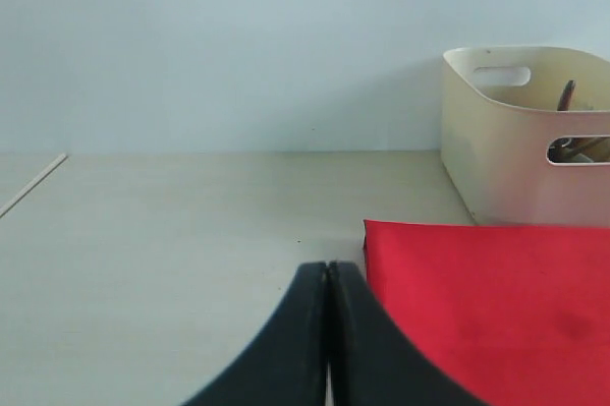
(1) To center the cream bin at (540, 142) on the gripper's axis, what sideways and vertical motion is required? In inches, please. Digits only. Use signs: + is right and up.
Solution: 7.2, -2.4
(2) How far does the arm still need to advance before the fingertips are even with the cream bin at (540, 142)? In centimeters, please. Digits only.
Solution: 30.8
